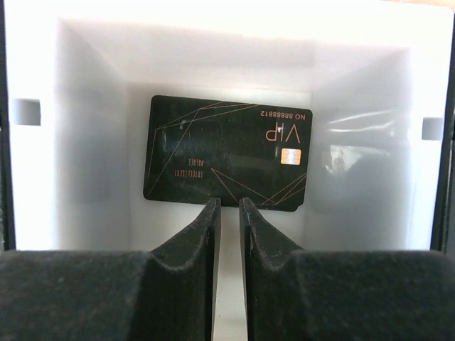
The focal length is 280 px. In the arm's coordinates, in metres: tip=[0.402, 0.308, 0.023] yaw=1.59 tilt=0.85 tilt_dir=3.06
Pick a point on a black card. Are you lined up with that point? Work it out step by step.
Black card: pixel (228, 150)
Going straight down, the gripper lands at: (229, 203)
Offset right in the picture ≈ 0.000 m
Offset up in the picture ≈ 0.028 m
Picture right, in the arm's axes = (cos(yaw), sin(yaw)) = (cos(1.59), sin(1.59)) = (-0.019, 1.000)
Picture up, in the arm's axes = (-sin(yaw), cos(yaw)) = (-1.000, -0.019)
Move = offset right × picture right + offset up × picture up = 0.000 × (-0.019, 1.000) + 0.028 × (-1.000, -0.019) = (-0.028, -0.001) m
Goal = tip + move = (0.402, 0.308) + (-0.028, -0.001) = (0.374, 0.307) m
Distance to move = √((-0.028)² + (-0.001)²) = 0.028 m
Lined up (within 0.02 m)? 0.028 ≥ 0.02, so no
